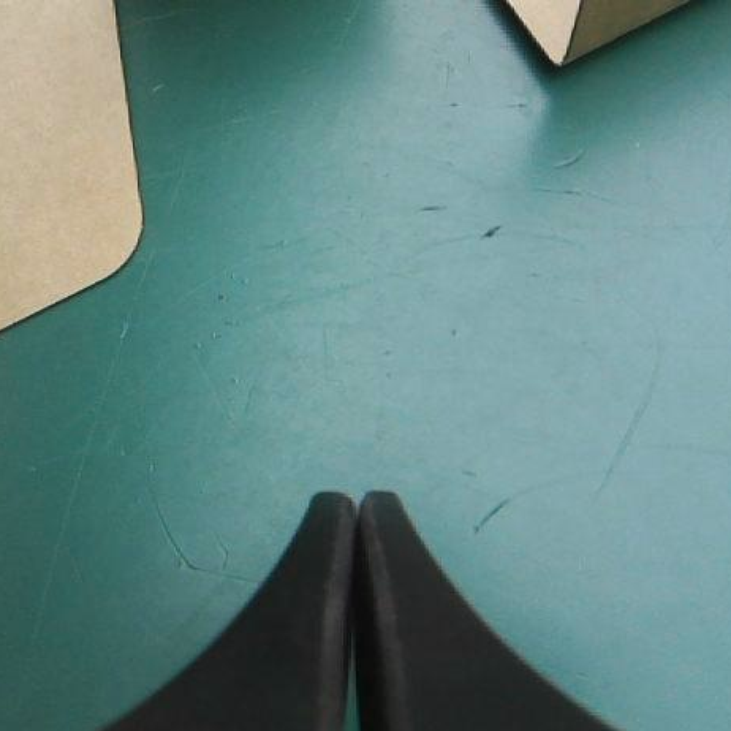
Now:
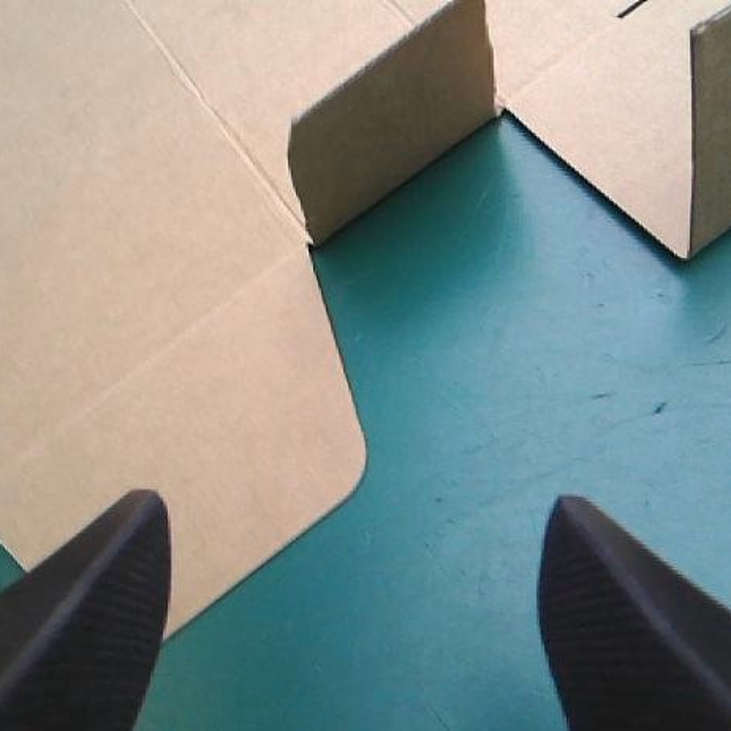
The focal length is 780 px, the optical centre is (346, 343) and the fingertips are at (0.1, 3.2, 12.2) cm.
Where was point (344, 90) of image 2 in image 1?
out of view
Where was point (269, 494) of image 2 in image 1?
[5, 259]
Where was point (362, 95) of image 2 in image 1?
out of view
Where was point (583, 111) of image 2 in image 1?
out of view
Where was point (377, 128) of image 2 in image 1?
out of view
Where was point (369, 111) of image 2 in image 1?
out of view
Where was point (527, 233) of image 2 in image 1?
[388, 3]
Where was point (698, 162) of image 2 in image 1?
out of view
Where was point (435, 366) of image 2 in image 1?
[247, 142]
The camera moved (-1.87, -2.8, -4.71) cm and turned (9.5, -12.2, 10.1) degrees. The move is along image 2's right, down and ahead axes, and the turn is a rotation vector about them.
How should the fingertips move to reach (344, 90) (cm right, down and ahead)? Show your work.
Match in image 1: out of view, so can't triangulate
Estimated depth ≈ 25.1 cm
Right of the camera = (x - centre x) * depth / focal length = (344 - 346) * 25.1 / 780 = -0.1 cm
Down from the camera = (y - centre y) * depth / focal length = (90 - 343) * 25.1 / 780 = -8.1 cm
Offset = (right, down, depth) - fingertips = (-0.1, -8.1, 25.1) - (0.1, 3.2, 12.2) = (-0.2, -11.3, 12.9) cm
Would closing now pinch that exact spot? no
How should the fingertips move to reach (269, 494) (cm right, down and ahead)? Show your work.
Match in image 1: (5, 259)
Lens distortion: small
Without the rotation = (5, 259) rotated by (-9.5, 12.2, -10.1) degrees = (190, 433)
Shift in x = 190 - 269 = -79 px
Pixels from centre = 190 - 346 = -156 px
Depth = (focal length * move right - pixels from centre * move ahead) / shift = (780 * (-1.87) - (-156) * (-4.71)) / (-79) = (-1458.6 - 734.76) / (-79) = -2193.36 / (-79) = 27.8 cm
Right of the camera = (x - centre x) * depth / focal length = (269 - 346) * 27.8 / 780 = -2.7 cm
Down from the camera = (y - centre y) * depth / focal length = (494 - 343) * 27.8 / 780 = 5.4 cm
Offset = (right, down, depth) - fingertips = (-2.7, 5.4, 27.8) - (0.1, 3.2, 12.2) = (-2.8, 2.2, 15.6) cm
Would closing now pinch that exact spot? no
